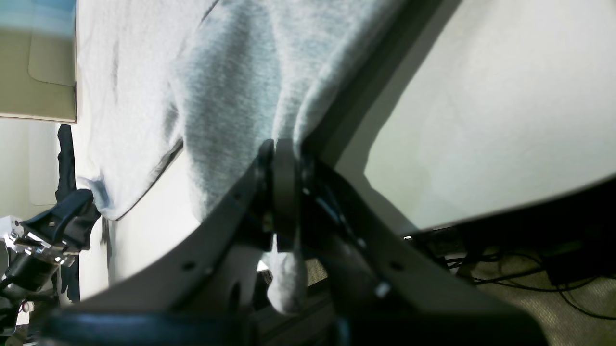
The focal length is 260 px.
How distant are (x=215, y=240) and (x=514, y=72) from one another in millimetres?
88

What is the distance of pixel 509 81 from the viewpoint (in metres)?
0.069

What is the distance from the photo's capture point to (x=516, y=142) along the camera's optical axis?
0.069 meters

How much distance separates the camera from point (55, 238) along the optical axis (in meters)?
0.352

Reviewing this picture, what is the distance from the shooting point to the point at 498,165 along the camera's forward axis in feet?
0.236

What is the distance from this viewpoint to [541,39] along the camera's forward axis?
0.064 metres

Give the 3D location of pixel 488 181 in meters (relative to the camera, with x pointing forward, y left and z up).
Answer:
(0.074, -0.050, -0.002)

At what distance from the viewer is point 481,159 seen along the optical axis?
2.93 inches

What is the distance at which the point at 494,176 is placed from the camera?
2.87 inches

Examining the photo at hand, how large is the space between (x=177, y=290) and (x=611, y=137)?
0.320 ft

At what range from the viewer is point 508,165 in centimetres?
7.0

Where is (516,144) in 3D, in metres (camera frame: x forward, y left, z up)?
(0.069, -0.055, 0.008)

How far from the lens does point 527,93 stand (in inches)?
2.63

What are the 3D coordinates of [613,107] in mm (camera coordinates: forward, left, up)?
(57, -67, 15)
